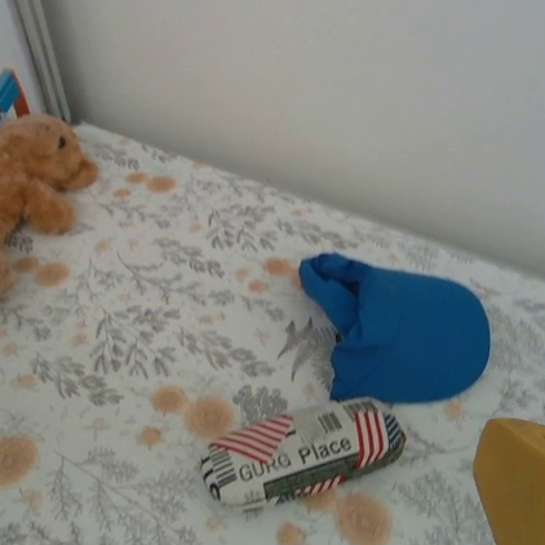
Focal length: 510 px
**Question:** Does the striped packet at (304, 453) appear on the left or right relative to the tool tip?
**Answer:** Right, judging by the image.

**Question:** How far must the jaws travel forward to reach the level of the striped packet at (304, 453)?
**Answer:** 21.2 cm along the approach axis.

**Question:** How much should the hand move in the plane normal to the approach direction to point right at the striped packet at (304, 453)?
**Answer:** It's 6.0 cm to the right and 22.9 cm down in the gripper's frame.

